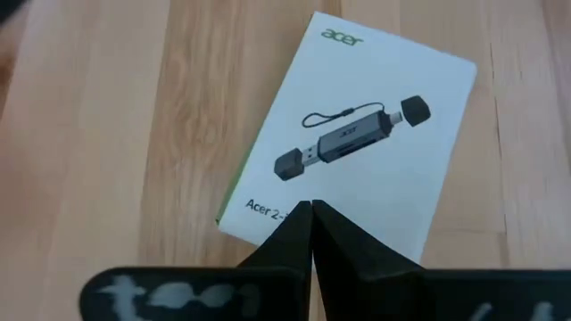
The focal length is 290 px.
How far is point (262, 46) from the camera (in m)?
0.162
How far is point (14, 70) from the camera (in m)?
0.166
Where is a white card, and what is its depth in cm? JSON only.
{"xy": [358, 152], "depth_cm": 13.2}
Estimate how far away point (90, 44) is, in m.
0.167
